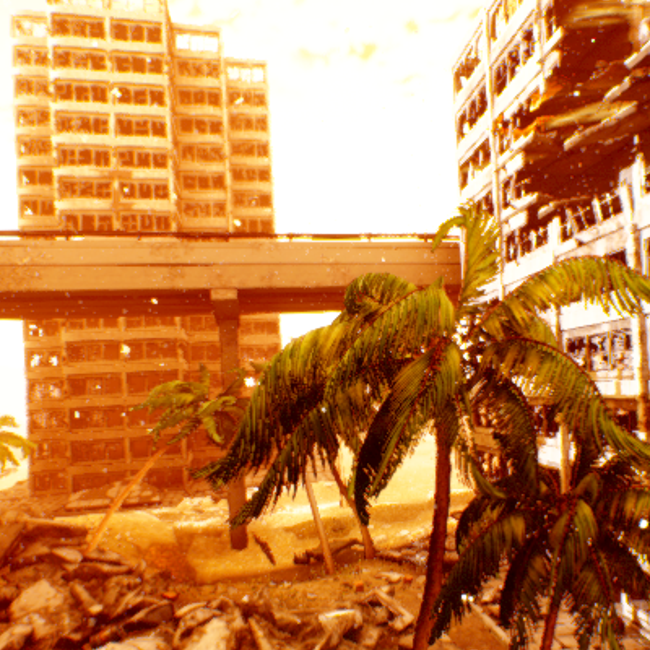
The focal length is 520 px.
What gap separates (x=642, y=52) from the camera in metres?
18.2

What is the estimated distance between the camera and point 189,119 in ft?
192

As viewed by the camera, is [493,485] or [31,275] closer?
[493,485]

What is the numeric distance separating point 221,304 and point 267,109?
38.5 m

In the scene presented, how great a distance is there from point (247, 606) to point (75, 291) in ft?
75.8

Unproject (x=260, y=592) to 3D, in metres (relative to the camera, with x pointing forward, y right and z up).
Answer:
(20.16, -2.54, -10.81)

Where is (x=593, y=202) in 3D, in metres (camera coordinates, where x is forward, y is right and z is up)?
(20.27, 10.62, 4.73)

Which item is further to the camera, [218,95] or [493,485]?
[218,95]

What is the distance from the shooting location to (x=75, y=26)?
179ft

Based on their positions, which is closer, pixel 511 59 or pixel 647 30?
pixel 647 30

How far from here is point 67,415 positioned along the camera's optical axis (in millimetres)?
47931

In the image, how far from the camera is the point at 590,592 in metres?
6.68

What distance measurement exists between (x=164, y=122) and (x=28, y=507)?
36.1 m

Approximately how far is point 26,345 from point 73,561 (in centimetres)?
3482

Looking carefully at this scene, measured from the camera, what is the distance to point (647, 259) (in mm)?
17749

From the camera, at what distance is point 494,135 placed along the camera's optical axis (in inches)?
1142

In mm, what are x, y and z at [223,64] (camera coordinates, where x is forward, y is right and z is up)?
(59489, -10474, 27318)

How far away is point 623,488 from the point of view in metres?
7.70

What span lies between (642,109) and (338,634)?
2348cm

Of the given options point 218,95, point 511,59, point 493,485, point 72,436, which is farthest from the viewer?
point 218,95

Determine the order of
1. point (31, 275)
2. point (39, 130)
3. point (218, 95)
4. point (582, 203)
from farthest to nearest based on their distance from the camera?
point (218, 95) > point (39, 130) > point (31, 275) > point (582, 203)

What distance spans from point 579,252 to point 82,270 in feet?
90.5

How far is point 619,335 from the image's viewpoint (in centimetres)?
3102
